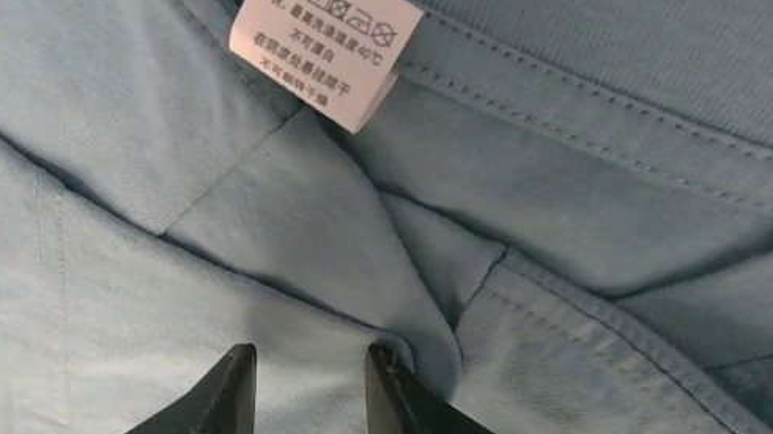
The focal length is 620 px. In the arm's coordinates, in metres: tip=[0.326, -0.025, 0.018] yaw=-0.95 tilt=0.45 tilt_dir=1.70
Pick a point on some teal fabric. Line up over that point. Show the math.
Teal fabric: pixel (66, 202)
Where the gripper would land: (314, 352)
Offset right in the picture ≈ -0.066 m
Offset up in the picture ≈ 0.028 m
Picture right, in the arm's axes = (cos(yaw), sin(yaw)) = (cos(-0.95), sin(-0.95)) = (0.582, -0.813)
Picture up, in the arm's axes = (-sin(yaw), cos(yaw)) = (0.813, 0.582)
Move = offset right * picture right + offset up * picture up = -0.066 * (0.582, -0.813) + 0.028 * (0.813, 0.582) = (-0.016, 0.070) m
Goal = tip + move = (0.326, -0.025) + (-0.016, 0.070) = (0.310, 0.045) m
Length of the move = sqrt((-0.016)^2 + 0.070^2) = 0.072 m
Lined up already (within 0.02 m)? 0.072 >= 0.02, so no
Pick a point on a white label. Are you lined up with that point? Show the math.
White label: pixel (321, 29)
Where the gripper would land: (314, 352)
Offset right in the picture ≈ 0.004 m
Offset up in the picture ≈ 0.077 m
Picture right, in the arm's axes = (cos(yaw), sin(yaw)) = (cos(-0.95), sin(-0.95)) = (0.582, -0.813)
Picture up, in the arm's axes = (-sin(yaw), cos(yaw)) = (0.813, 0.582)
Move = offset right * picture right + offset up * picture up = 0.004 * (0.582, -0.813) + 0.077 * (0.813, 0.582) = (0.065, 0.042) m
Goal = tip + move = (0.326, -0.025) + (0.065, 0.042) = (0.391, 0.017) m
Length of the move = sqrt(0.065^2 + 0.042^2) = 0.077 m
Lined up (within 0.02 m)? 0.077 >= 0.02, so no
